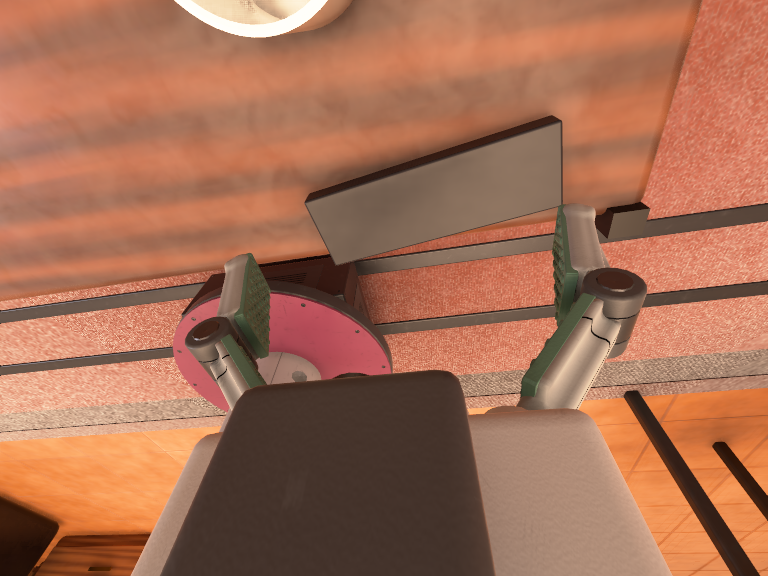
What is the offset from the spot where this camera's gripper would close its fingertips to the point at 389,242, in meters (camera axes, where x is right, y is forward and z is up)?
(-0.003, 0.104, 0.019)

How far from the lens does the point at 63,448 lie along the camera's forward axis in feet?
5.115

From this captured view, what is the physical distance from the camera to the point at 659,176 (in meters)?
0.655

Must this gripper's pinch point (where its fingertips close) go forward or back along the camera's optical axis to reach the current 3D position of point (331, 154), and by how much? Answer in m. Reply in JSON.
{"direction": "forward", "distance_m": 0.082}

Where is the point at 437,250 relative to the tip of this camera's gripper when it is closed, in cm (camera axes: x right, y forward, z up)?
(11.8, 61.6, 7.1)

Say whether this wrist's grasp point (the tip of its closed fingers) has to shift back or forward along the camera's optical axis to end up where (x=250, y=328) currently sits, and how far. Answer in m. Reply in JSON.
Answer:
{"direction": "back", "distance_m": 0.032}

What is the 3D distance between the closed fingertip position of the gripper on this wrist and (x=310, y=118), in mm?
132

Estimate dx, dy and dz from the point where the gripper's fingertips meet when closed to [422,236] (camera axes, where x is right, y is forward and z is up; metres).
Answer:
(0.023, 0.100, 0.023)

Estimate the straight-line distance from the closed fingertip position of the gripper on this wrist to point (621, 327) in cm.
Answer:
9.2

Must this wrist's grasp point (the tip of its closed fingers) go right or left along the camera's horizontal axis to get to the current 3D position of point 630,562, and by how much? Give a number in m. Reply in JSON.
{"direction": "right", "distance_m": 0.023}

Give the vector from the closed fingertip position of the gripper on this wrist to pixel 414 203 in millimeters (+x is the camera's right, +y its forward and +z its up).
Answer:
(15, 84, 44)

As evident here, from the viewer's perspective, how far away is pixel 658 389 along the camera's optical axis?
107.1 centimetres

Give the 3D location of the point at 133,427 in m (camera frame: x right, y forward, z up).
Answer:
(-1.024, 1.349, -0.570)

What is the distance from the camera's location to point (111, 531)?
2.324m

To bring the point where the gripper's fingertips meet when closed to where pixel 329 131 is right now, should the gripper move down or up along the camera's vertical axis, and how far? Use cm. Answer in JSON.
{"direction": "up", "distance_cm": 9.2}

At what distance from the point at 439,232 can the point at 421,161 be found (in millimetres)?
54

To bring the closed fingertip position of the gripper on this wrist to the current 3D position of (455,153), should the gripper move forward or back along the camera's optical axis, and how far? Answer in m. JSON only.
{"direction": "forward", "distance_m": 0.062}

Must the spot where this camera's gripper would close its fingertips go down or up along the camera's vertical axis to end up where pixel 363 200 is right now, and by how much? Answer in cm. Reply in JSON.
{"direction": "up", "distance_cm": 4.7}

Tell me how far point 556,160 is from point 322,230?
0.171 metres
